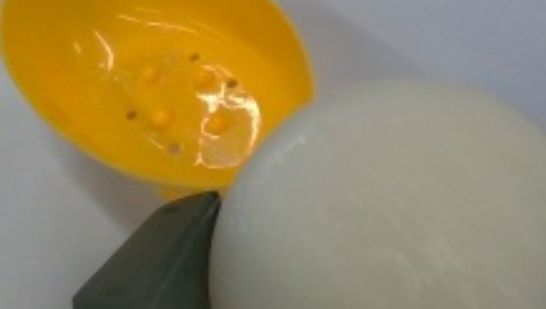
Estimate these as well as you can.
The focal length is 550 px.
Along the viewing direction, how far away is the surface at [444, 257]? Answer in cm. 7
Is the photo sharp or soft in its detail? The photo is a bit soft and grainy, without crisp fine detail.
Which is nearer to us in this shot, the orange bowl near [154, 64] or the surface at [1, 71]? orange bowl near [154, 64]
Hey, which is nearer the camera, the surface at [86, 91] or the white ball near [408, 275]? white ball near [408, 275]
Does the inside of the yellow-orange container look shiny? Yes, it looks shiny.
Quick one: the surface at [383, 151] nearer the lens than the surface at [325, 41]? Yes
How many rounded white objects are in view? There is one rounded white object in view.
